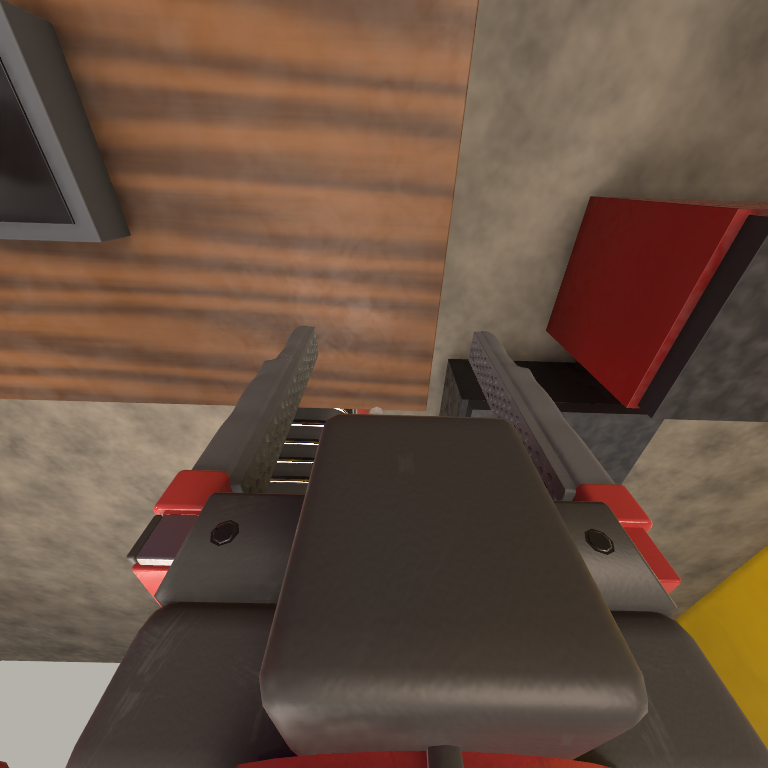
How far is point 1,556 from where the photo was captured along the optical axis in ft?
7.87

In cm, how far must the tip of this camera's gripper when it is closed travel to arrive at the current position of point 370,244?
27.2

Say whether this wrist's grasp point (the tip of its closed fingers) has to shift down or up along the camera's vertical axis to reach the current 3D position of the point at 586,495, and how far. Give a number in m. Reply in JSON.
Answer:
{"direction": "down", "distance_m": 0.049}

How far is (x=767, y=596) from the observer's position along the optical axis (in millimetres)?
2222

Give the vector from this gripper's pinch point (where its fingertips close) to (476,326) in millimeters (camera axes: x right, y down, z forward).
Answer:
(392, -225, 1186)

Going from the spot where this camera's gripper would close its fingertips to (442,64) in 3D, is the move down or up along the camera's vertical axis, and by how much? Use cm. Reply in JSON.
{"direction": "up", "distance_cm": 28.6}

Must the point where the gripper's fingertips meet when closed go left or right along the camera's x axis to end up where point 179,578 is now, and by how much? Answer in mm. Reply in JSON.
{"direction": "left", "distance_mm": 38}

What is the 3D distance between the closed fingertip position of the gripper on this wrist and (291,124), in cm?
31.4

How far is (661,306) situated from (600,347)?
9.13 inches

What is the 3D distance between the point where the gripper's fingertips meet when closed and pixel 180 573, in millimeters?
133

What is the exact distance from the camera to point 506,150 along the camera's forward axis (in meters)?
1.02

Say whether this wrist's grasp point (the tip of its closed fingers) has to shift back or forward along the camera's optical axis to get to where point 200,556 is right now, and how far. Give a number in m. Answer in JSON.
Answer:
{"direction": "back", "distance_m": 0.115}

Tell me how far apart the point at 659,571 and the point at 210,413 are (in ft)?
6.01

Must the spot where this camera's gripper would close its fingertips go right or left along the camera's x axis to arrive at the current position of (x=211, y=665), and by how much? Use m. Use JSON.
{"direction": "left", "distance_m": 0.028}

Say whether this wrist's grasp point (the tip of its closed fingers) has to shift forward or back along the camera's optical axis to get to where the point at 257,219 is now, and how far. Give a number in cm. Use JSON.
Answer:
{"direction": "forward", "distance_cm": 21.0}

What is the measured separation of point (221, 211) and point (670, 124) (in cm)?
138.5

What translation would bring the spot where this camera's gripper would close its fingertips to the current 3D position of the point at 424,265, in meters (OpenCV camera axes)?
(0.047, -0.131, 0.238)

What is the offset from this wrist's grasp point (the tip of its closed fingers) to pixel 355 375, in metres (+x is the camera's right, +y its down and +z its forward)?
(-0.050, 0.008, 0.329)

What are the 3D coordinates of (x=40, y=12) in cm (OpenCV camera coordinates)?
(-31.3, -33.9, 28.7)

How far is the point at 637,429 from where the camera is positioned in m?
1.17
